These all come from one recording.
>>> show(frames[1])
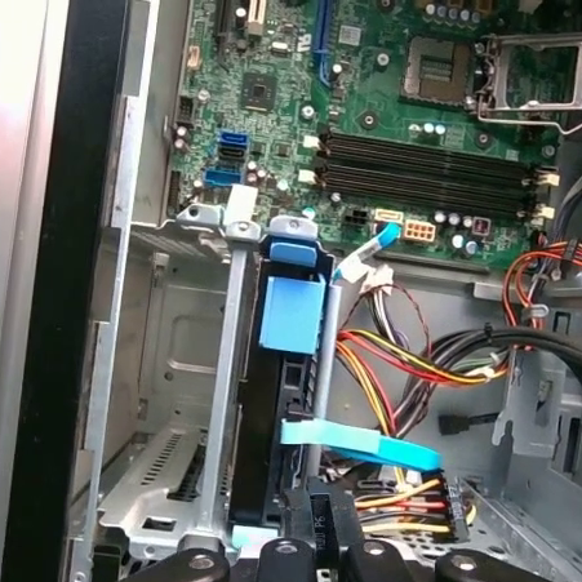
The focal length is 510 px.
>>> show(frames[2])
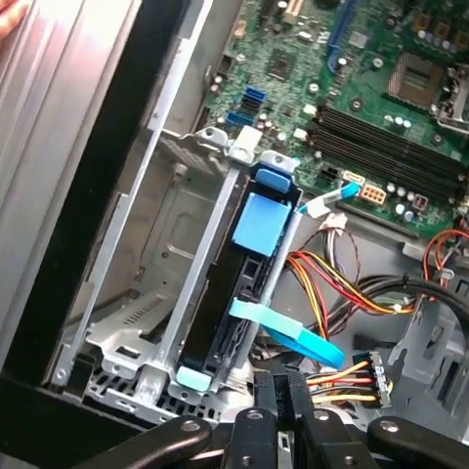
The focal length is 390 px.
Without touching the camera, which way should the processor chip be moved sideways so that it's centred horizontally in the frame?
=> Left
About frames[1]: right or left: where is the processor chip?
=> Right
